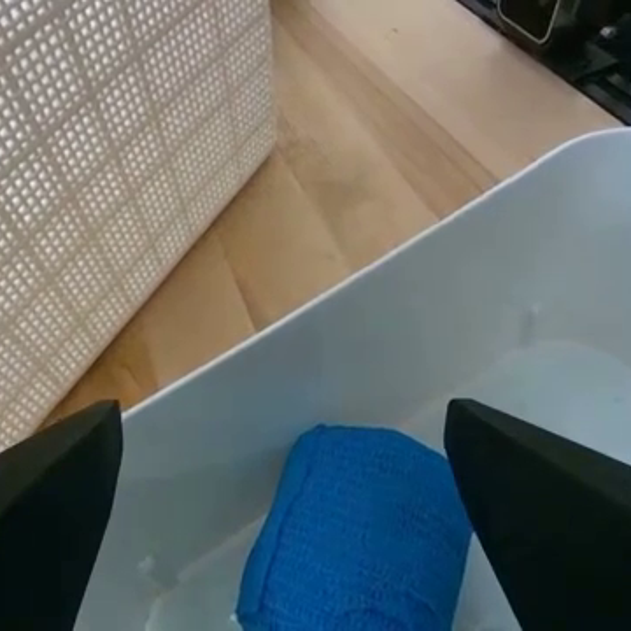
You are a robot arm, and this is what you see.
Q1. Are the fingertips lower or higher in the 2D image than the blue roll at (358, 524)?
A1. In the 2D image, the fingertips appear higher than the blue roll at (358, 524).

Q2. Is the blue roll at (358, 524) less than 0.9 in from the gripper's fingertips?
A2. No

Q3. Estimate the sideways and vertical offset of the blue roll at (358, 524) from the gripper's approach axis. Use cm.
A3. Go 1.9 cm right and 3.5 cm down.

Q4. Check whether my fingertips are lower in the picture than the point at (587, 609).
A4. No.

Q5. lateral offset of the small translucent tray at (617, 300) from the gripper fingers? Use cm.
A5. It comes to 10.8 cm right.

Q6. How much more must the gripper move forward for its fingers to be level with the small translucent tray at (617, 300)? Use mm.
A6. Something like 70 mm.

